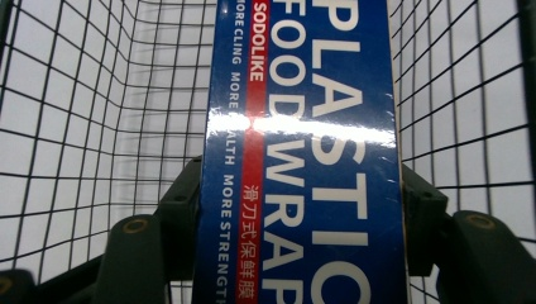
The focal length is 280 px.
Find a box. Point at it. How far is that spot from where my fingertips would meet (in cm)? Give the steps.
Where the fingertips would meet: at (289, 173), depth ≈ 11.2 cm
Box: at (300, 236), depth ≈ 5.8 cm
Ahead = object depth - fingertip depth = 5.8 - 11.2 = -5.4 cm
Right of the fingertips ≈ -0.2 cm
Down from the fingertips ≈ 0.9 cm
Total distance = √(ahead² + right² + down²) = √((-5.4)² + (-0.2)² + 0.9²) = 5.5 cm
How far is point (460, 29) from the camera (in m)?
0.14
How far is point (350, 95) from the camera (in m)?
0.06
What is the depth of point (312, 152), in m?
0.06
